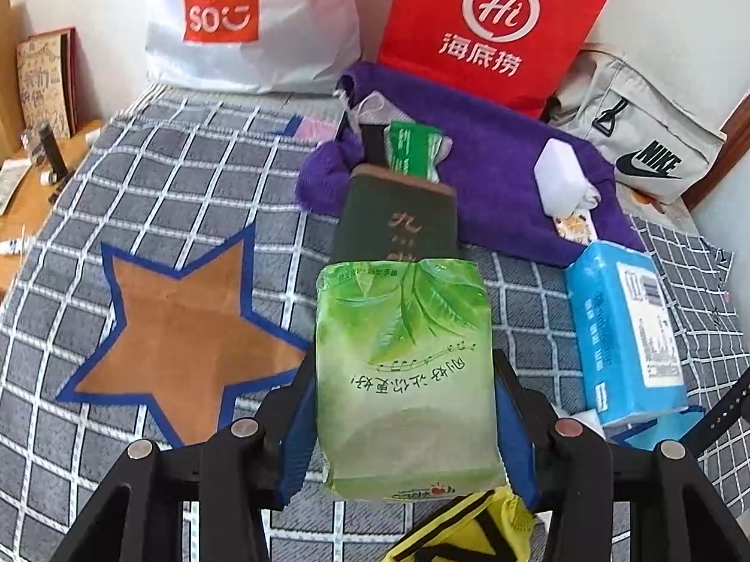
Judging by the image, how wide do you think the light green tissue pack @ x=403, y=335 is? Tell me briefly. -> The light green tissue pack @ x=403, y=335: about 2.0 inches.
